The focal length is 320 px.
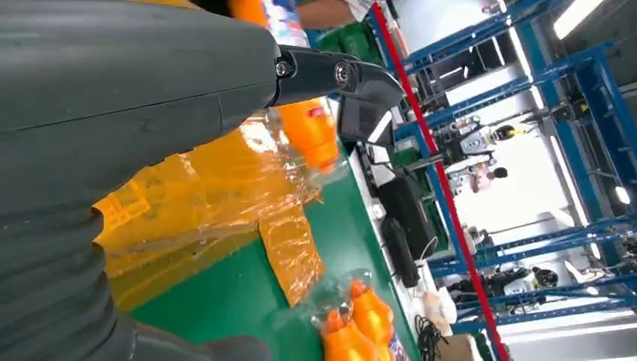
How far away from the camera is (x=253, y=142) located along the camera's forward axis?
457 millimetres
